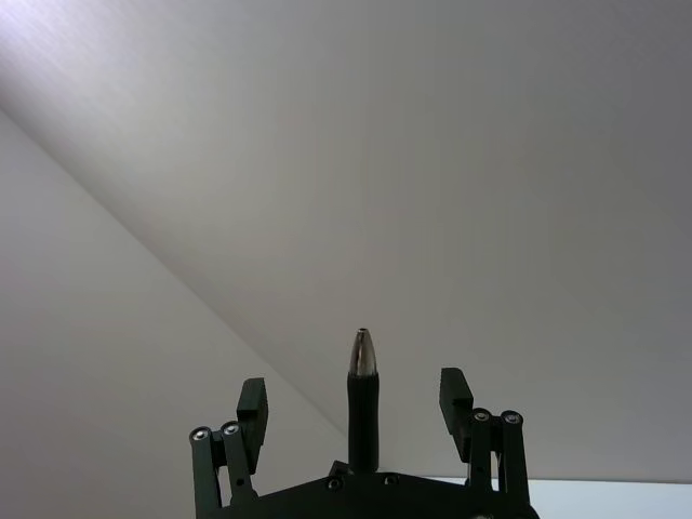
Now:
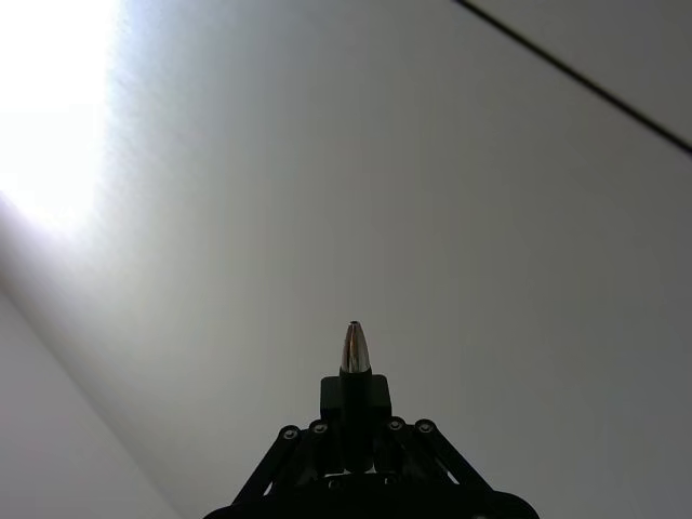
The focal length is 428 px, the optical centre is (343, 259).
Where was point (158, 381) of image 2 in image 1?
[158, 169]
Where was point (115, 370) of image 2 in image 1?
[113, 165]
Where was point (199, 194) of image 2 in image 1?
out of view
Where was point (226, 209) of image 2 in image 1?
out of view
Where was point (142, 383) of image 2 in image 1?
[143, 175]
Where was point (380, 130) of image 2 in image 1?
out of view
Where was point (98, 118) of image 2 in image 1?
out of view
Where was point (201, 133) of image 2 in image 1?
out of view
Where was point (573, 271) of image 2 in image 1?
out of view
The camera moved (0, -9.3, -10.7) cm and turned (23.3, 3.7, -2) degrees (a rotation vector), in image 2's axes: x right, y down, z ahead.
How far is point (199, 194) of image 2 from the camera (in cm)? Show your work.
Same point in image 1: out of view, so can't triangulate
Estimated depth ≈ 48.3 cm
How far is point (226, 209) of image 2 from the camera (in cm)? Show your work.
Same point in image 1: out of view, so can't triangulate
Estimated depth ≈ 46.6 cm
